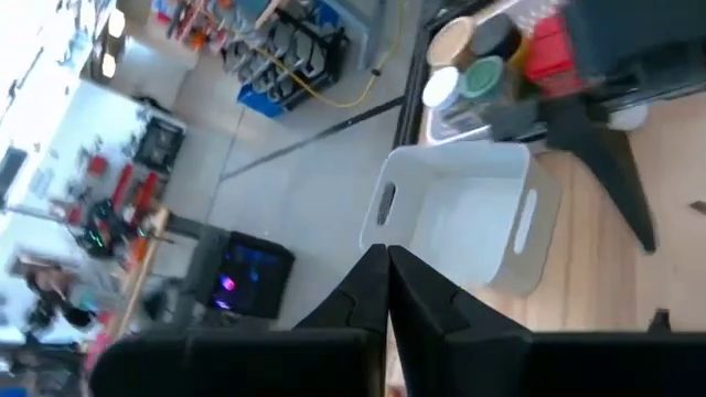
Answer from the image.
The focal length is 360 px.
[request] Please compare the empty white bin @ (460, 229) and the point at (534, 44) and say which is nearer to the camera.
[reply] The point at (534, 44) is closest.
